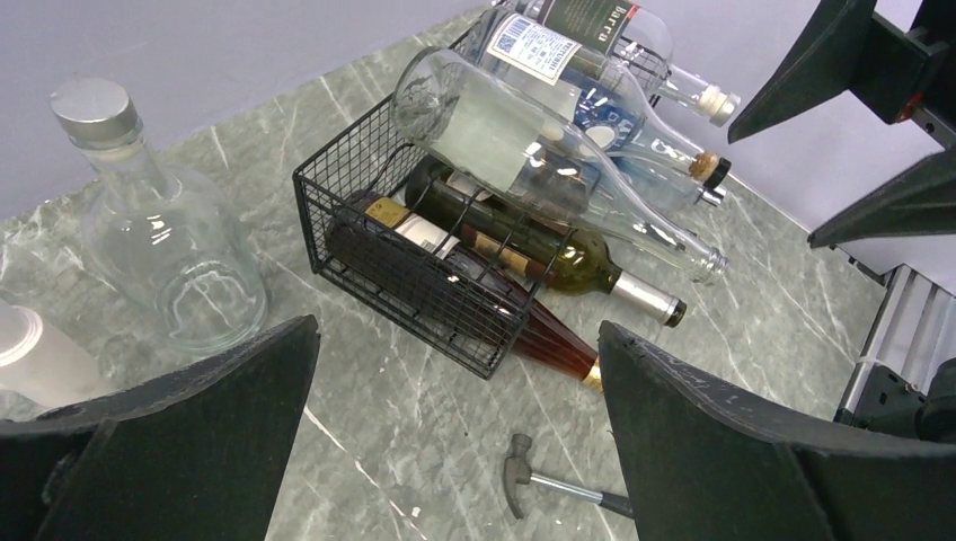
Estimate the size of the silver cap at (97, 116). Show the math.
Actual size ~ 3.5 cm
Edge pixels: (78, 78), (109, 140)
Apparent size = sqrt((109 - 78)**2 + (140 - 78)**2) = 69 px
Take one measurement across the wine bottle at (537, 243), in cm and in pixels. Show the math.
Actual size ~ 29.3 cm
Edge pixels: (406, 183), (685, 311)
Apparent size = sqrt((685 - 406)**2 + (311 - 183)**2) = 307 px
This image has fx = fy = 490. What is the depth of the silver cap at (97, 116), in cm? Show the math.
Distance = focal length * actual size / apparent size = 490 * 3.5 / 69 = 24.9 cm
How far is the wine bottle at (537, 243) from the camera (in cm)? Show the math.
Distance = focal length * actual size / apparent size = 490 * 29.3 / 307 = 46.8 cm
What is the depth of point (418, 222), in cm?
43.3
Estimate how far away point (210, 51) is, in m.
0.49
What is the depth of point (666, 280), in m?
0.56
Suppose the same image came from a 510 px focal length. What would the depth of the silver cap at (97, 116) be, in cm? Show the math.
Distance = focal length * actual size / apparent size = 510 * 3.5 / 69 = 25.9 cm
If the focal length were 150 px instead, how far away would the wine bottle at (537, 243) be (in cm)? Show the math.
Distance = focal length * actual size / apparent size = 150 * 29.3 / 307 = 14.3 cm
